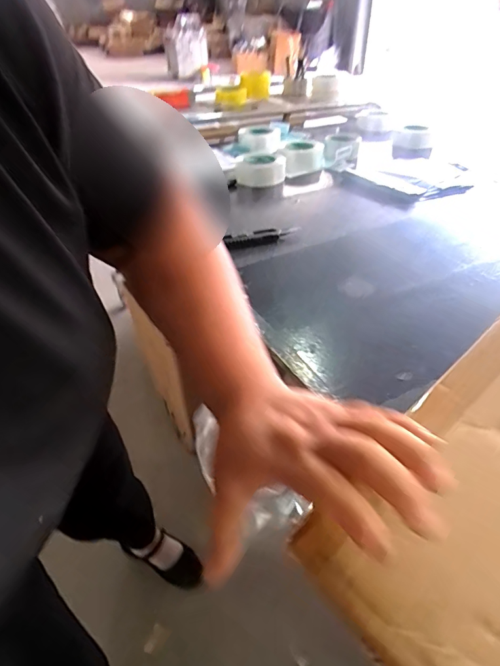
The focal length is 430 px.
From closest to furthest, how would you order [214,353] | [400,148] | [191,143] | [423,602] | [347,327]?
[423,602] → [214,353] → [347,327] → [191,143] → [400,148]

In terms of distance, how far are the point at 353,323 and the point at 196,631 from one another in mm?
930

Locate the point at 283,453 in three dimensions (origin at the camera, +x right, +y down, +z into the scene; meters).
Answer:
(0.021, 0.075, 0.267)

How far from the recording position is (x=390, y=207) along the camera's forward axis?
0.953 metres

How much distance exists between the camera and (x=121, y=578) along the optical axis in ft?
3.721

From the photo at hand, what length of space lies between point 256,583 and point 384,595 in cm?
103.4

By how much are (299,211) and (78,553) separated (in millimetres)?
1043

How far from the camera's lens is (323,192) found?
1043mm

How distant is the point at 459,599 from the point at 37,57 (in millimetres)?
1546

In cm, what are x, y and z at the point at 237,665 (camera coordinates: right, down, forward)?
(-2.9, 79.8, 103.1)

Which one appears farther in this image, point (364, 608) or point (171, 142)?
point (171, 142)

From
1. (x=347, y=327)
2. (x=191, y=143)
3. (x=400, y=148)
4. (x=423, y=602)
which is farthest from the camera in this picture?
(x=400, y=148)

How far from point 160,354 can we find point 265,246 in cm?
62.5

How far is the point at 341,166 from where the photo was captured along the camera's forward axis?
122.5 centimetres

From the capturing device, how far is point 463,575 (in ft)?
0.773

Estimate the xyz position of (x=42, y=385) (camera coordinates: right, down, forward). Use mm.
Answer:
(-116, 29, 241)

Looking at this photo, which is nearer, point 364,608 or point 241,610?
point 364,608

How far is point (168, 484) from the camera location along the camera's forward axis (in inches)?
49.31

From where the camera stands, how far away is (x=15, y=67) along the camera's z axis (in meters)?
1.200

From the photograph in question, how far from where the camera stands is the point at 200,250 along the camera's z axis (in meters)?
0.376

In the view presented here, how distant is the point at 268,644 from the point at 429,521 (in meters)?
1.059

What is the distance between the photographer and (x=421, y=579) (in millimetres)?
237

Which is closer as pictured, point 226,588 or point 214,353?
point 214,353
